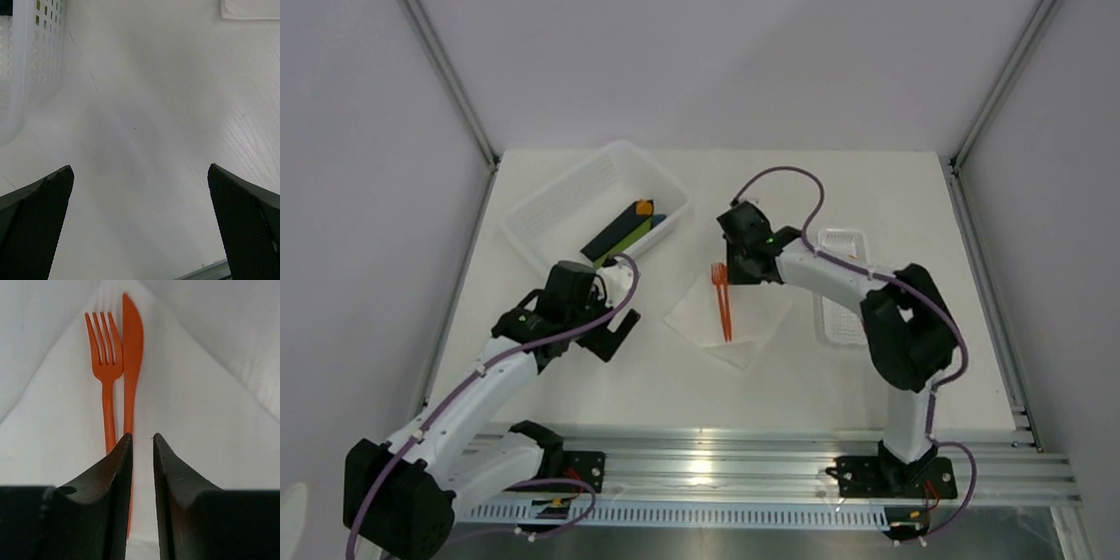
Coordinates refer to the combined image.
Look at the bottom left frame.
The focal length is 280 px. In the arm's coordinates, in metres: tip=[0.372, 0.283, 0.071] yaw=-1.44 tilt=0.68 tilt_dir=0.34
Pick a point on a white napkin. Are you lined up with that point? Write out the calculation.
White napkin: at (199, 419)
Spot straight below the gripper: (158, 411)
Offset right in the image ≈ 0.031 m
Offset up in the image ≈ -0.005 m
Image right, in the arm's axes = (cos(yaw), sin(yaw)) = (cos(-1.44), sin(-1.44)) = (0.130, -0.991)
Image up, in the arm's axes = (-sin(yaw), cos(yaw)) = (0.991, 0.130)
Move = offset right × image right + offset up × image up = 0.031 × (0.130, -0.991) + (-0.005) × (0.991, 0.130) = (-0.001, -0.031) m
Goal = tip + move = (0.372, 0.283) + (-0.001, -0.031) = (0.371, 0.252) m
Length of the move = √((-0.001)² + (-0.031)²) = 0.031 m
Lined up (within 0.02 m)? 0.031 ≥ 0.02, so no
